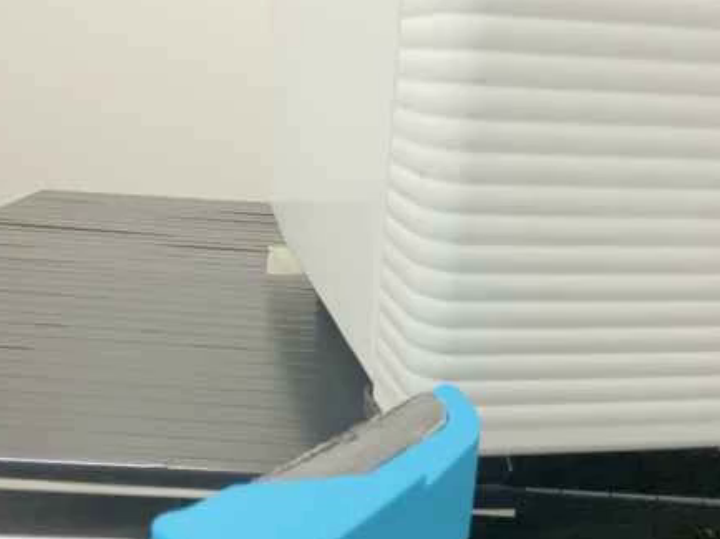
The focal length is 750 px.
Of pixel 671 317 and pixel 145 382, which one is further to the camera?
pixel 145 382

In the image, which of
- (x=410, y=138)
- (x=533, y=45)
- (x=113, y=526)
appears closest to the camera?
(x=533, y=45)

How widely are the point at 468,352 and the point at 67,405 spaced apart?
0.20m

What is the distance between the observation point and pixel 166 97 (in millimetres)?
997

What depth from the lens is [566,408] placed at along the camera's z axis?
0.667 ft

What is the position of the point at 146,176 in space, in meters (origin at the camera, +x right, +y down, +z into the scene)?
(-0.290, -0.126, 1.025)

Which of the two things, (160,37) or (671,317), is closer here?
(671,317)

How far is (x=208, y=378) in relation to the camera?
0.35 m

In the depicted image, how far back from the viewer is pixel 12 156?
1.02m

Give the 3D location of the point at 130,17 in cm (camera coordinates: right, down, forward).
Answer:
(-29.2, -31.9, 97.1)

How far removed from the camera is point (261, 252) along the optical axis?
595 mm

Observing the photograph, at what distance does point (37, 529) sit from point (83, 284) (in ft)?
0.78

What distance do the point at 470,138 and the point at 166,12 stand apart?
0.89 m

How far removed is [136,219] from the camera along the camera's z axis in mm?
701

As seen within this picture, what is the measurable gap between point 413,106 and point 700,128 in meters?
0.07

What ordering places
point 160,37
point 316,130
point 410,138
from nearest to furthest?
point 410,138 < point 316,130 < point 160,37

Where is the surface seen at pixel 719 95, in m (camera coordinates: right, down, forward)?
(0.083, -0.040, 0.178)

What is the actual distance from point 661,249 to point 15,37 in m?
0.98

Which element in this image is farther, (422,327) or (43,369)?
(43,369)

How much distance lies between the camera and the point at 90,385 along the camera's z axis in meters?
0.34

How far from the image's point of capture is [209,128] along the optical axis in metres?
1.01

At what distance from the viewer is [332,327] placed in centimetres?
42.7

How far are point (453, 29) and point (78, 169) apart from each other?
0.94 meters
